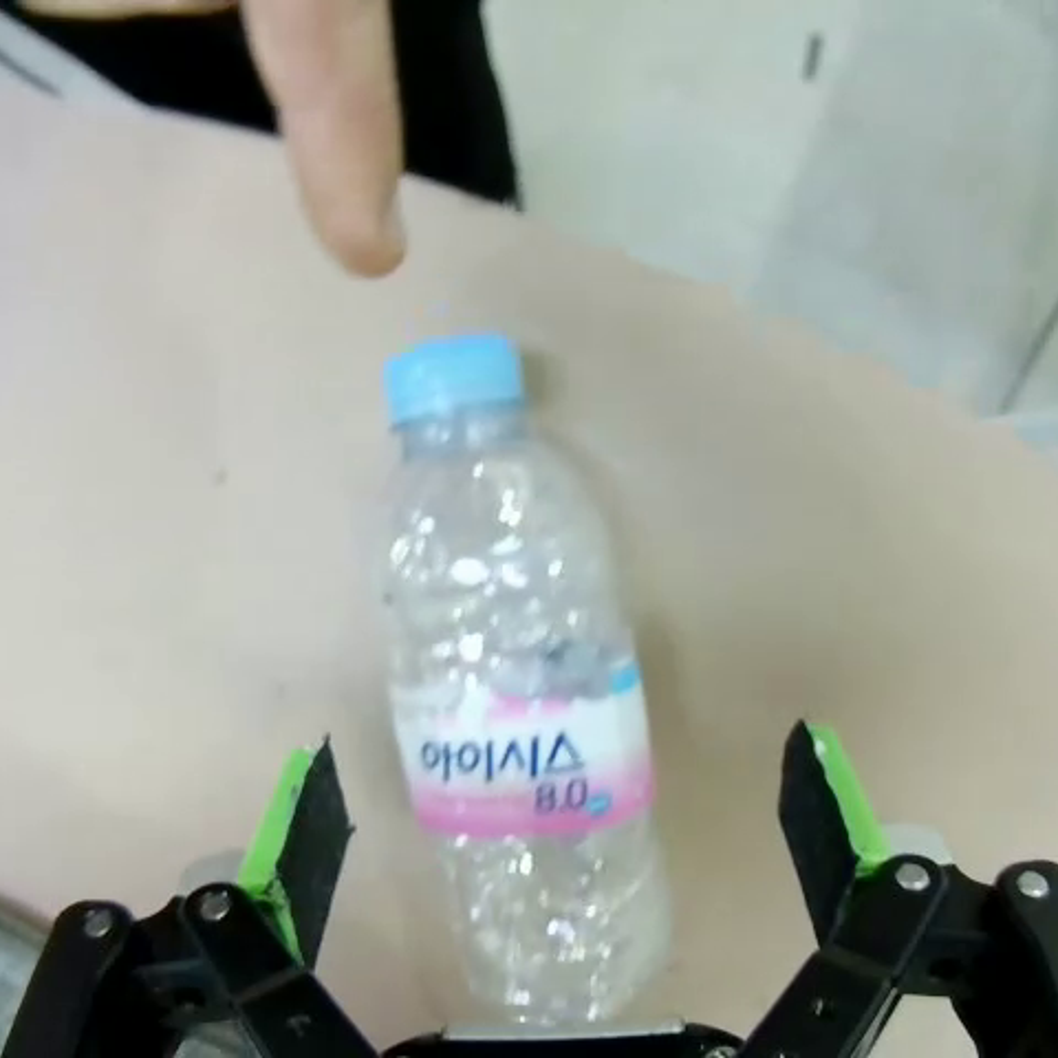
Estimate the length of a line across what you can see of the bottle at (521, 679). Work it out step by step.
Physical size ≈ 5.7 cm
Edges: (390, 701), (633, 661)
Size in the image = sqrt((633 - 390)^2 + (701 - 661)^2) = 246 px
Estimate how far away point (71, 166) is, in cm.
21.4
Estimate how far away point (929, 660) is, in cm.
20.4
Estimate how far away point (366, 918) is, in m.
0.222
